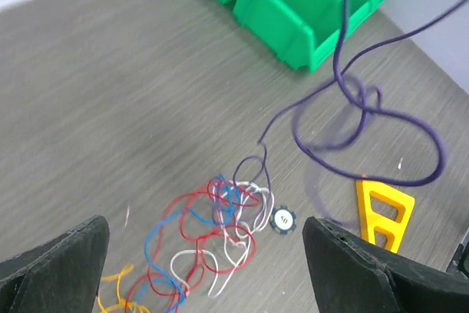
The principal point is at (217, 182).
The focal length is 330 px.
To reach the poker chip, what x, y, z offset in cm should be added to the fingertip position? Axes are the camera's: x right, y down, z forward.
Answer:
(9.3, 2.8, 30.2)
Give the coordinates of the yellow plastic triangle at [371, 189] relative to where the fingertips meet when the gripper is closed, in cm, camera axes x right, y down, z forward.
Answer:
(23.5, -0.9, 34.6)
